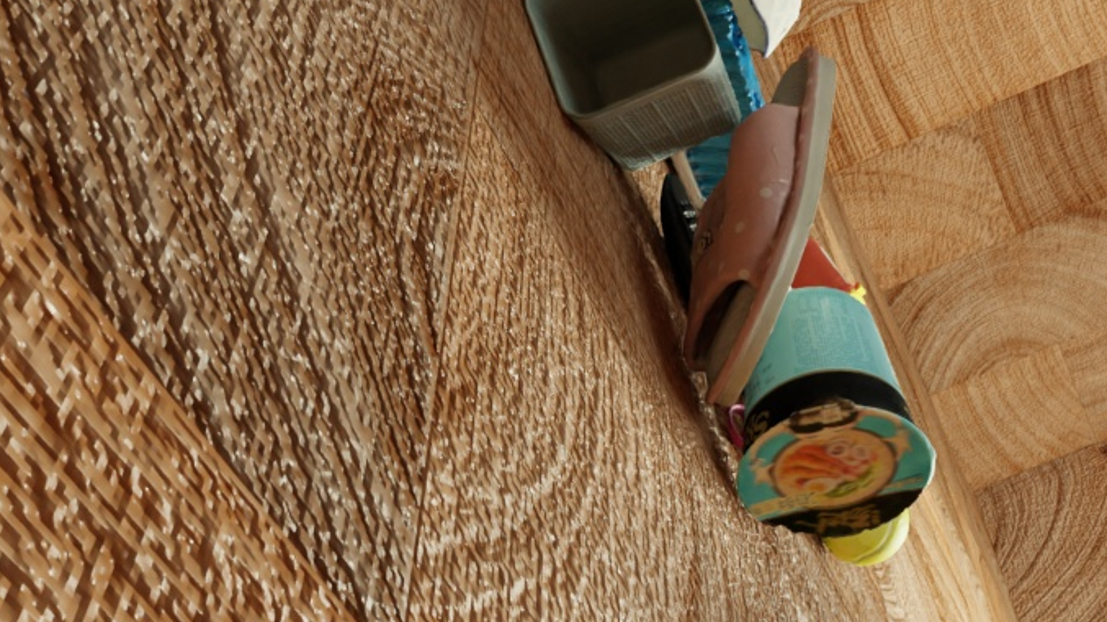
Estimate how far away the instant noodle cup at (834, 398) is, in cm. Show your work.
Endpoints: (834, 287), (834, 538)
Physical size ≈ 14.5 cm
Apparent size = 538 - 287 = 251 px
Focal length ≈ 1500 px
Depth = focal length × physical size / apparent size = 1500 × 14.5 / 251 = 86.7 cm
